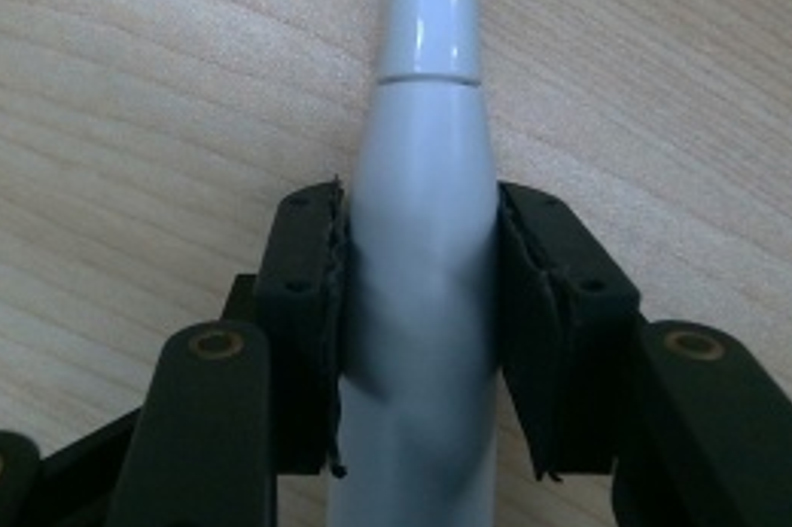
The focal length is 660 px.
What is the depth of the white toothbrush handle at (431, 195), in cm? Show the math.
Real size ≈ 1.9 cm
Edges: (352, 194), (495, 196)
Size in pixels = sqrt((495 - 352)^2 + (196 - 194)^2) = 143 px
Distance = focal length * real size / size in pixels = 660 * 1.9 / 143 = 8.8 cm
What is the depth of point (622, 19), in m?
0.112
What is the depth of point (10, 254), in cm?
11.1
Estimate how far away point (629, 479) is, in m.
0.071
